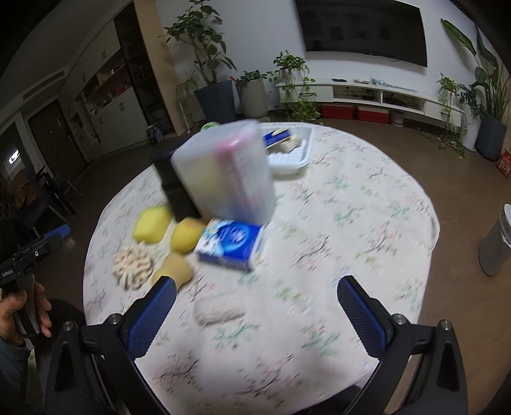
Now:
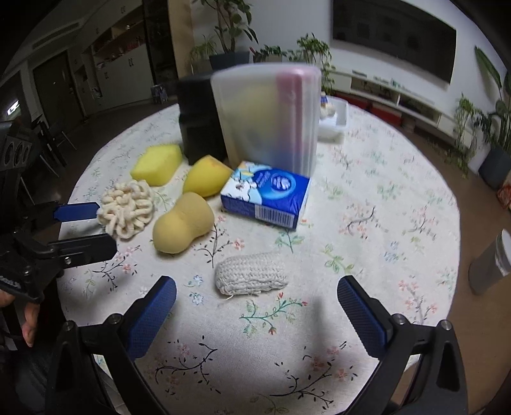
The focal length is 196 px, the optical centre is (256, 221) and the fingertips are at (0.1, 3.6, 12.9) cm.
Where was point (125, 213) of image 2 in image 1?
[132, 269]
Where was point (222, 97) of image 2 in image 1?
[182, 172]
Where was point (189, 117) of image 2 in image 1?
[166, 186]
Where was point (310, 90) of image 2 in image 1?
[245, 154]
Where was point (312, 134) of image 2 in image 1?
[259, 187]
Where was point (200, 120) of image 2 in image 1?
[175, 188]
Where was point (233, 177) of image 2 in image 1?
[202, 236]
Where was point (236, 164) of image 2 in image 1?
[207, 222]
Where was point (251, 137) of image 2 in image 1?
[212, 200]
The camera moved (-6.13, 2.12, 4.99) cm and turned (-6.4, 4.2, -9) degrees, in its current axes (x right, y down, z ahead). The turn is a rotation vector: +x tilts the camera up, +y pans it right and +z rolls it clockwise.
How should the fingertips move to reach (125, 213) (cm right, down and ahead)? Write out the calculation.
Same point in image 1: (132, 269)
Lens distortion: too large to triangulate
Depth: about 16.2 cm
Right of the camera: about -12.8 cm
Down from the camera: about -0.9 cm
Offset = (right, down, depth) - fingertips = (-12.8, -0.9, 16.2) - (0.1, 3.6, 12.9) = (-12.9, -4.5, 3.3) cm
Is that point where the fingertips would close? no
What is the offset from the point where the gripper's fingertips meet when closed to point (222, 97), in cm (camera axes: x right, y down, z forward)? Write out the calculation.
Same point in image 1: (182, 172)
Lens distortion: large, but it mostly cancels out here
With the camera's turn undone = (182, 172) rotated by (6.4, -4.2, 9) degrees = (173, 133)
Disparity in x = 173 - 222 = -49 px
Pixels from centre = 173 - 256 = -83 px
Depth = (focal length * move right - pixels from centre * move ahead) / disparity = (196 * (-6.13) - (-83) * 4.99) / (-49) = (-1201.48 - (-414.17)) / (-49) = -787.31 / (-49) = 16.1 cm
Right of the camera: about -3.3 cm
Down from the camera: about -12.1 cm
Offset = (right, down, depth) - fingertips = (-3.3, -12.1, 16.1) - (0.1, 3.6, 12.9) = (-3.4, -15.7, 3.2) cm
Is that point where the fingertips would close? no
